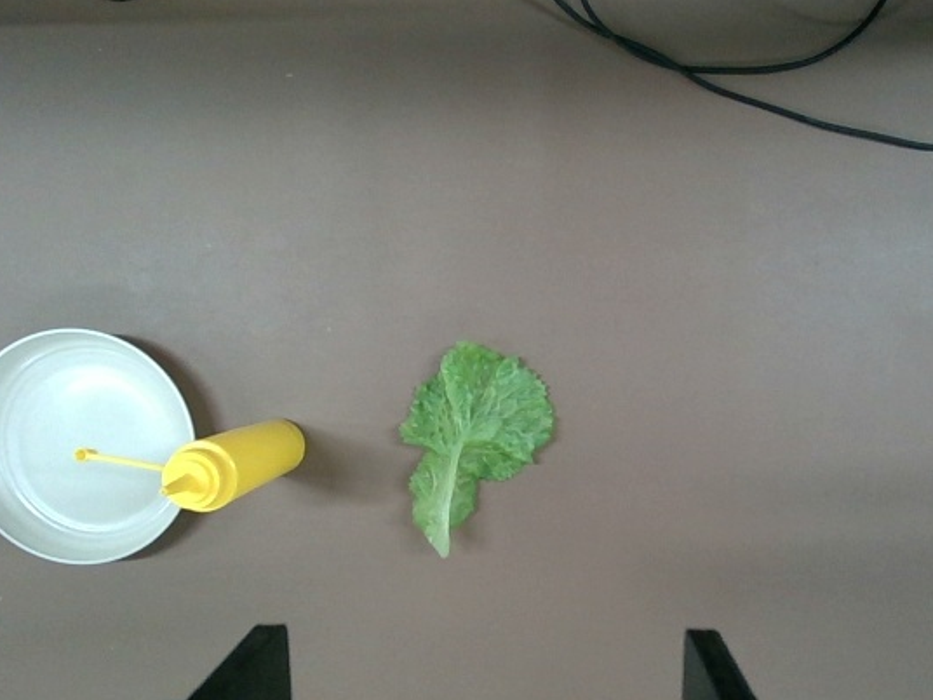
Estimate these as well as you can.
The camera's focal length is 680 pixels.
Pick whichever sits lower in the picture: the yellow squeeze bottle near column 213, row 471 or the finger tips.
the finger tips
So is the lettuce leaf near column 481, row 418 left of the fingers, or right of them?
left
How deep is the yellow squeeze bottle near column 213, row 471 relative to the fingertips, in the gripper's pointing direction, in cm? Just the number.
26.7
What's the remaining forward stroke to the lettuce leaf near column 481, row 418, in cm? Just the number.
39.7
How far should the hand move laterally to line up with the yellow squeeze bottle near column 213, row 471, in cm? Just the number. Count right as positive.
-19.4
